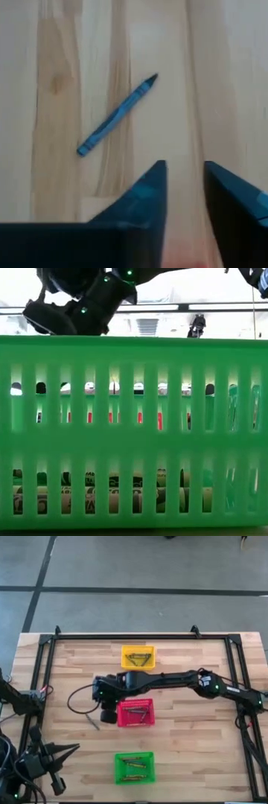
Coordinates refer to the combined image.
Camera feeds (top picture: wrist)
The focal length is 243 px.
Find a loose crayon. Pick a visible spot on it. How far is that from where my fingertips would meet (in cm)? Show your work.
Where the fingertips would meet: pixel (191, 175), depth ≈ 10.9 cm
Loose crayon: pixel (117, 115), depth ≈ 19.2 cm
Forward = object depth - fingertip depth = 19.2 - 10.9 = 8.3 cm
Right of the fingertips ≈ -5.0 cm
Down from the fingertips ≈ -3.3 cm
Total distance = √(forward² + right² + down²) = √(8.3² + (-5.0)² + (-3.3)²) = 10.2 cm
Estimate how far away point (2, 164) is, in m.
0.191
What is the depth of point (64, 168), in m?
0.188
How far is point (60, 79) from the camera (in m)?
0.201
